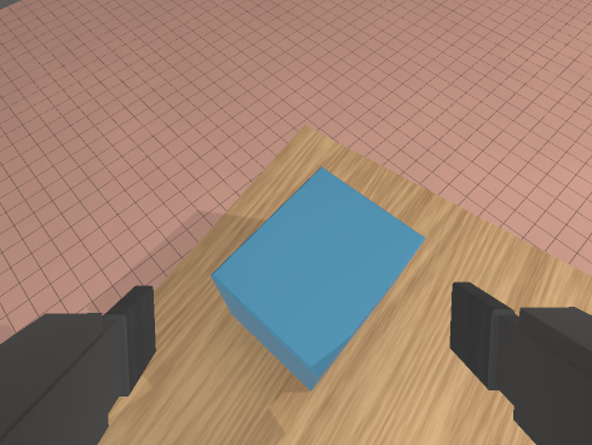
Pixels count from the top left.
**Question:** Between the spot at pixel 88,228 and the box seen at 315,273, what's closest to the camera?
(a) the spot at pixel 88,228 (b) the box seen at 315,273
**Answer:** b

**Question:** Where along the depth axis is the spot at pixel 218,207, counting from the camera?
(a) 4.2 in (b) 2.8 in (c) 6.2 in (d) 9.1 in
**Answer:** d

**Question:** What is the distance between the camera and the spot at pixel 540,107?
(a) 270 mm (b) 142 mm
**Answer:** a

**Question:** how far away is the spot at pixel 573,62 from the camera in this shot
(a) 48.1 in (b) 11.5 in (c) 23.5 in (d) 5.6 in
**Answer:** b

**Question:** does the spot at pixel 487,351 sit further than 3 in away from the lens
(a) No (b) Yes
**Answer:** b

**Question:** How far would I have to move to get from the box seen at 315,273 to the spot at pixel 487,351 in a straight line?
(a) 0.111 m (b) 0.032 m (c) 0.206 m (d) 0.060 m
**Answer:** d

